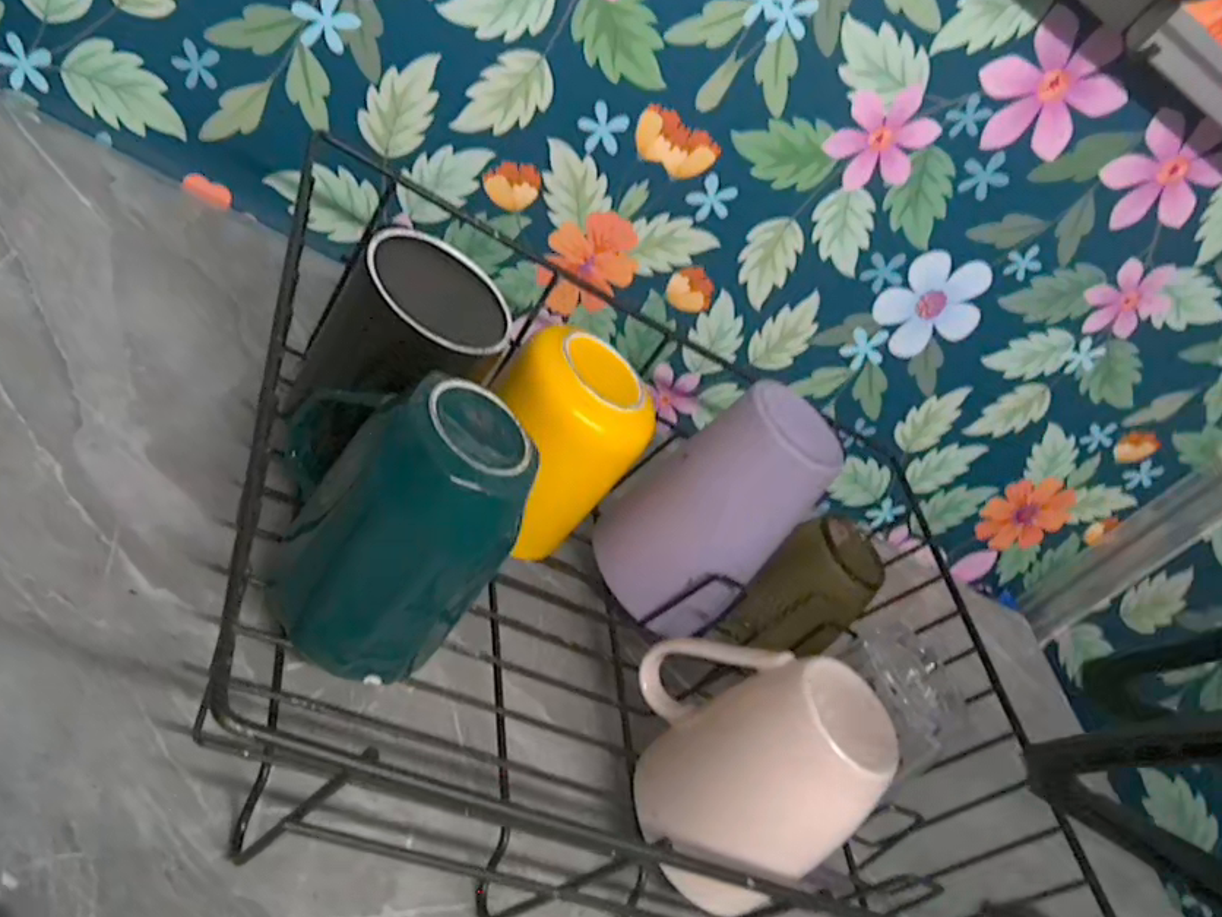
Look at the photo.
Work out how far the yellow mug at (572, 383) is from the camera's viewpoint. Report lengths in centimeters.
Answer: 47.8 cm
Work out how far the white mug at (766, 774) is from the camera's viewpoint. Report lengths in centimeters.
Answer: 41.3 cm
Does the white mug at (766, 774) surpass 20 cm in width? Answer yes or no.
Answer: no
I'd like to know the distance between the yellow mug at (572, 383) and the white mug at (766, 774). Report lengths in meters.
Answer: 0.186 m
